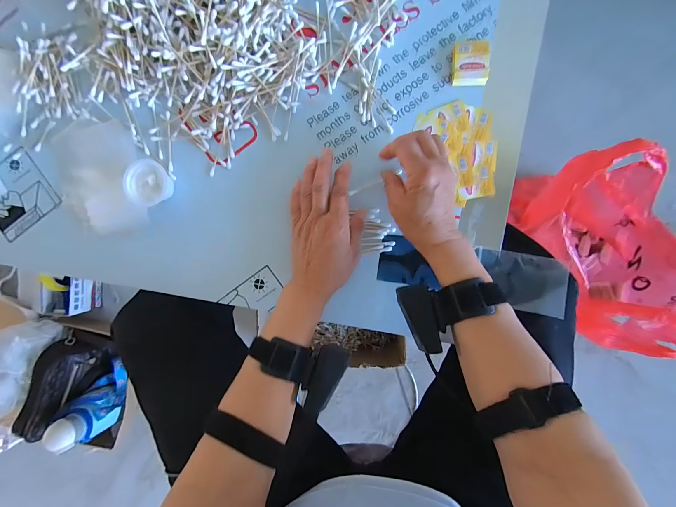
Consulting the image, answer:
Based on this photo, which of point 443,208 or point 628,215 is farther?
point 628,215

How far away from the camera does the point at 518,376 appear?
0.241 m

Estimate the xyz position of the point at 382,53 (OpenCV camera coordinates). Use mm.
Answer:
(54, -245, 354)

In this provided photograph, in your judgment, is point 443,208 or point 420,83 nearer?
point 443,208

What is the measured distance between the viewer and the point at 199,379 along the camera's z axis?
424mm

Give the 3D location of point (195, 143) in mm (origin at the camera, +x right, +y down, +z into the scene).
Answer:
(-178, -138, 364)

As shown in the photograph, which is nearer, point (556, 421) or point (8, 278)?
point (556, 421)

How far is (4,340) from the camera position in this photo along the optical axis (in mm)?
703

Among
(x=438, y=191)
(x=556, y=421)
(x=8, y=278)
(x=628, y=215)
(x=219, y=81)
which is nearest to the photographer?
(x=556, y=421)

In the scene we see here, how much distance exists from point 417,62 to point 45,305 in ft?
3.397

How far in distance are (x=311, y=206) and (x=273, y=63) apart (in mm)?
182

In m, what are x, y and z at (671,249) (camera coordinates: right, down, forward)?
(0.702, -0.007, 0.610)

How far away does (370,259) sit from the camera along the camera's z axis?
1.218 ft

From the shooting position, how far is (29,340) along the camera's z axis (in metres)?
0.709

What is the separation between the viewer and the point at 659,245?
2.061 feet

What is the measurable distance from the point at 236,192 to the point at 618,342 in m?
0.775

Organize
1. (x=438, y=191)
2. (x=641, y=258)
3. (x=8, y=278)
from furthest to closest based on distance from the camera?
(x=8, y=278) → (x=641, y=258) → (x=438, y=191)

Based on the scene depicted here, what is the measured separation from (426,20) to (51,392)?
1.095m

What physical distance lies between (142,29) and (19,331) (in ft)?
2.724

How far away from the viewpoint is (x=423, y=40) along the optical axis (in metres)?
0.354

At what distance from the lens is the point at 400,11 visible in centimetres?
34.9

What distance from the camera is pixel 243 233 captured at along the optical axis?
1.259ft

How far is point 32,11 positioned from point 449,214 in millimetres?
548
